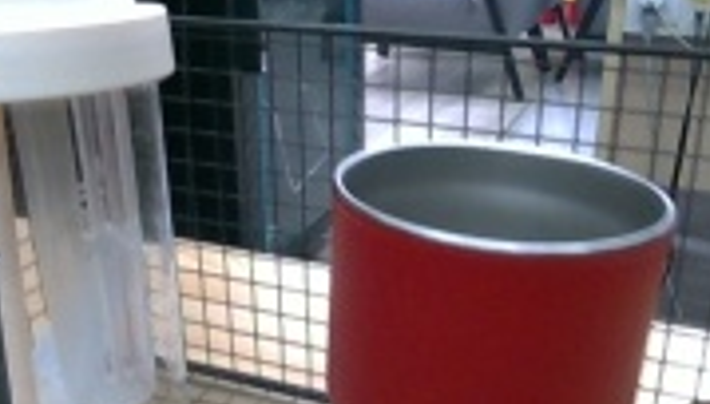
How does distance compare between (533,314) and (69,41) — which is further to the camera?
(69,41)

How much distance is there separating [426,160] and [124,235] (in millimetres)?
93

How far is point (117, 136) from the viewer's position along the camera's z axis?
0.805 ft

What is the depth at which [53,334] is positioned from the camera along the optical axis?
0.839 ft

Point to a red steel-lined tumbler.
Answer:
(497, 398)

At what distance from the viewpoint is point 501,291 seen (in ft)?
0.601

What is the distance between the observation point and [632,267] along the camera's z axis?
0.190 meters

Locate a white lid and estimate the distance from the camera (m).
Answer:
[25,33], 0.220 m

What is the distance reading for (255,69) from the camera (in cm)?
151.0

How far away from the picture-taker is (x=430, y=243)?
0.606 ft

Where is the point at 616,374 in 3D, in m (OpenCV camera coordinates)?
(0.061, 0.040, 0.202)

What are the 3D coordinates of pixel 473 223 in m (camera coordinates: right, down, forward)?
(0.035, 0.007, 0.258)

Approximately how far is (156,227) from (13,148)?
51 mm

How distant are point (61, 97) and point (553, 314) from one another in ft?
0.458

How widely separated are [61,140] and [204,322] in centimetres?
22.3

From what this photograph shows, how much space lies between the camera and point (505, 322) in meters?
0.186

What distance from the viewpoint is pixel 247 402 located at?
14.78 inches

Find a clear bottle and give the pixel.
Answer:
(61, 247)
